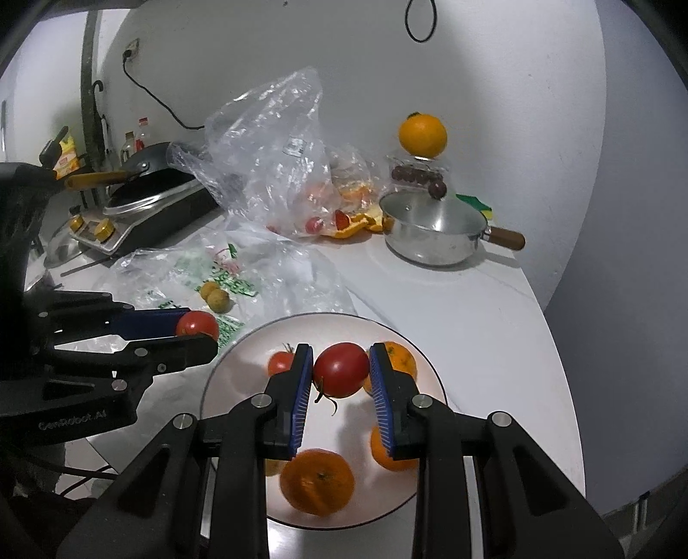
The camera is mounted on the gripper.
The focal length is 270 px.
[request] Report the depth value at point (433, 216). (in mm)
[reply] 392 millimeters
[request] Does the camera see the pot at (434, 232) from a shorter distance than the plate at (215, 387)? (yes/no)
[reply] no
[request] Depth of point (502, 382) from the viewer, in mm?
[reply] 206 millimeters
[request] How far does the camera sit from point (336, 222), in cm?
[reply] 40.1 centimeters
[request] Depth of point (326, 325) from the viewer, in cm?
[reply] 23.3 centimeters
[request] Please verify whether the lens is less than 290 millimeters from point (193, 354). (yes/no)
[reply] yes
